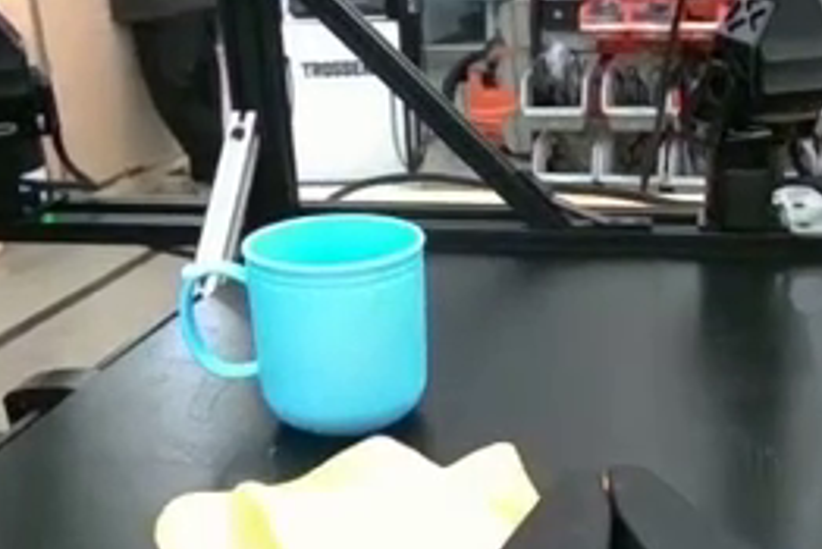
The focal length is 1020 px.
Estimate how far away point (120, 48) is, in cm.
353.7
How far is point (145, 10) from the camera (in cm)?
339.5
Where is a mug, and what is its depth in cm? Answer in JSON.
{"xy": [330, 277], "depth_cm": 46.2}
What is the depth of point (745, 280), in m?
0.708
